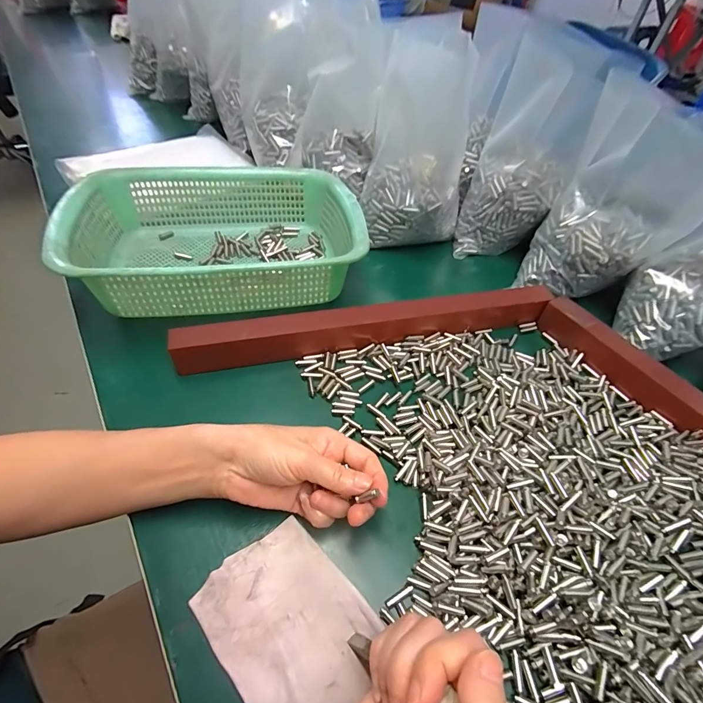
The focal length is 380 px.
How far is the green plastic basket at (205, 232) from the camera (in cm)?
44.0
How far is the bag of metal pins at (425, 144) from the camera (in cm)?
48.7
